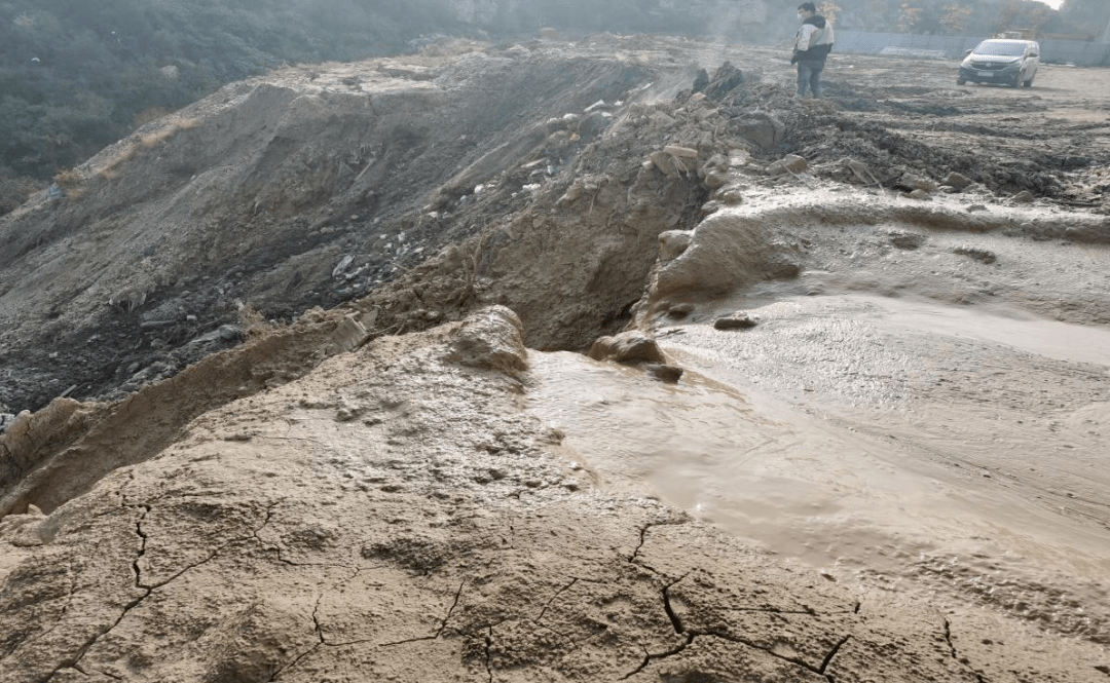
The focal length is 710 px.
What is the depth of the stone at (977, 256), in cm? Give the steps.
Edge pixels: (954, 248), (996, 260)
Real size ≈ 33.8 cm
Size in pixels = √((996 - 954)² + (260 - 248)²) = 44 px
Depth = focal length × real size / size in pixels = 710 × 33.8 / 44 = 545.4 cm
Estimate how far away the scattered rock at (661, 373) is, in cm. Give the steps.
Edge pixels: (644, 367), (683, 374)
Real size ≈ 20.4 cm
Size in pixels = √((683 - 644)² + (374 - 367)²) = 40 px
Depth = focal length × real size / size in pixels = 710 × 20.4 / 40 = 362.1 cm
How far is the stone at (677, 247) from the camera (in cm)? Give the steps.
Edge pixels: (657, 238), (693, 238)
Real size ≈ 28.8 cm
Size in pixels = 693 - 657 = 36 px
Depth = focal length × real size / size in pixels = 710 × 28.8 / 36 = 568.0 cm
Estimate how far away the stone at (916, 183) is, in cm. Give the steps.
Edge pixels: (899, 179), (937, 188)
Real size ≈ 36.7 cm
Size in pixels = √((937 - 899)² + (188 - 179)²) = 39 px
Depth = focal length × real size / size in pixels = 710 × 36.7 / 39 = 668.1 cm
